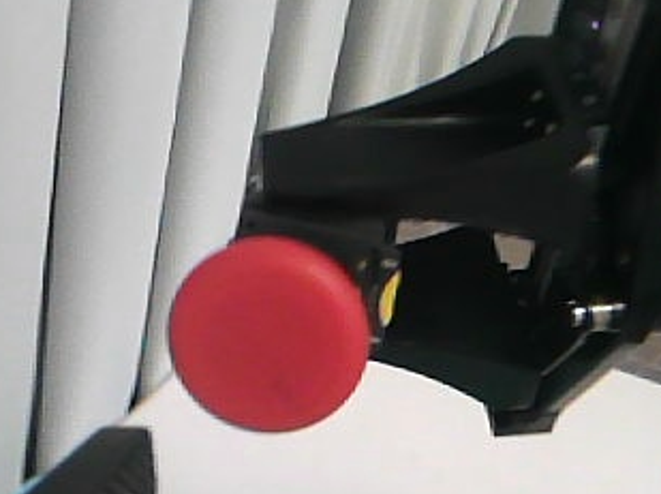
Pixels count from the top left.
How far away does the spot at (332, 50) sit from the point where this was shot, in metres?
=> The spot at (332, 50) sits about 0.880 m away.
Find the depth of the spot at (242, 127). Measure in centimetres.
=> 76.0 cm or so.
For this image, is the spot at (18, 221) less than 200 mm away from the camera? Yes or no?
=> no
